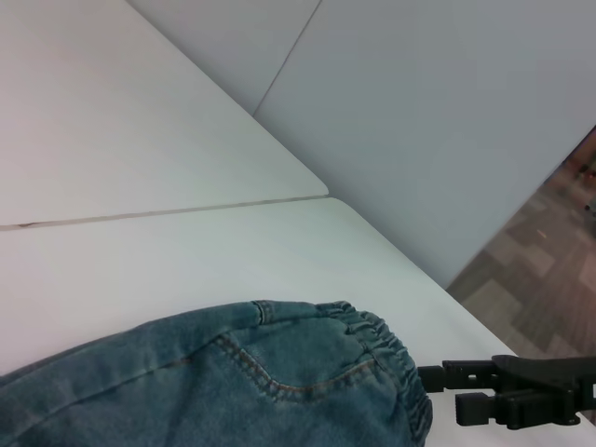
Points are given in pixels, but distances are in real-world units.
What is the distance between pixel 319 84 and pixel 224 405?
0.552m

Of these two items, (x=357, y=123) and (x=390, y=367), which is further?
(x=357, y=123)

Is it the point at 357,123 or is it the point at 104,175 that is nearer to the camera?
the point at 104,175

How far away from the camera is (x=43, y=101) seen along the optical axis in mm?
528

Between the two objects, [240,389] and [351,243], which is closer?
[240,389]

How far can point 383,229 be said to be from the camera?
774 millimetres

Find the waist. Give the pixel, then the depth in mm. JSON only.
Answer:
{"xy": [386, 350], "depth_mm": 392}

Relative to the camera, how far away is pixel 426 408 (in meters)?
0.386

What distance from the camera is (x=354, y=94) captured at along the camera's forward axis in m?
0.765

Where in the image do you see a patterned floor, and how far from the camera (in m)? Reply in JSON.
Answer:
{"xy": [549, 252], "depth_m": 3.824}

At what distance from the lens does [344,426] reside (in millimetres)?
356

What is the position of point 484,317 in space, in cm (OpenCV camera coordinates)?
(80.9, 38.2, 240.1)

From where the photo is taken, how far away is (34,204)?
15.93 inches

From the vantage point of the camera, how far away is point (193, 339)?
34.0 centimetres

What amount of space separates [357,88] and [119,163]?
1.207 feet

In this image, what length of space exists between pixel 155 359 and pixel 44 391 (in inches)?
2.40

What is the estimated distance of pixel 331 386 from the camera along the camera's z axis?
36.1 centimetres

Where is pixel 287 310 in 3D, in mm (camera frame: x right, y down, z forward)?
(-3, 57, 381)

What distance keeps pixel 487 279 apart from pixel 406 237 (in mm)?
2211
